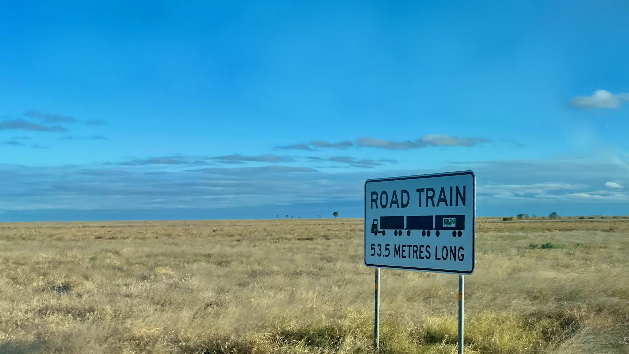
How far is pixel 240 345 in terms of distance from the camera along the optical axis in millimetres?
6141

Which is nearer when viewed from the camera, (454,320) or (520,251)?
(454,320)

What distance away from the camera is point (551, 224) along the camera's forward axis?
7262 centimetres

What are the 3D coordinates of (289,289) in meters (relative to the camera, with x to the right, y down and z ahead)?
(-0.57, 2.57, 11.20)

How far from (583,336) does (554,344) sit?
28.2 inches

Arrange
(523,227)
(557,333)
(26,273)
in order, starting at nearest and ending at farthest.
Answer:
1. (557,333)
2. (26,273)
3. (523,227)

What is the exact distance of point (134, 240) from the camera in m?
36.1

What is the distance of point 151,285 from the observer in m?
11.4

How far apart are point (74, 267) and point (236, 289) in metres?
6.88

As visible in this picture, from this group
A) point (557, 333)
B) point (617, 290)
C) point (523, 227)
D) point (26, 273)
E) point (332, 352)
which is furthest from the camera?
point (523, 227)

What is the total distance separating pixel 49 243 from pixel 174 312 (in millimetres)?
25533

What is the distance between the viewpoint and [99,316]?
782 cm

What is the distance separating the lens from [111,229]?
6631 cm

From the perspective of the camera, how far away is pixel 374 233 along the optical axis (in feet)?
22.5

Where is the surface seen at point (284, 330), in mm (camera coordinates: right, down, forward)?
(-408, 2102, 6719)

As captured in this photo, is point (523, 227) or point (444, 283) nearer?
point (444, 283)

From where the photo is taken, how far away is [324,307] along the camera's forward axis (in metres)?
8.20

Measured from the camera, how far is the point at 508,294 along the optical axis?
10.7 metres

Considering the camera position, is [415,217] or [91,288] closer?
[415,217]

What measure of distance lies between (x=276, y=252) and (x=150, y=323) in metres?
16.8

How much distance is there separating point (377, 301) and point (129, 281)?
8.15m

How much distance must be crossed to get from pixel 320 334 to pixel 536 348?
284 centimetres

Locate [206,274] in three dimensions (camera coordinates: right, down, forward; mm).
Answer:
(-3237, 2899, 14672)
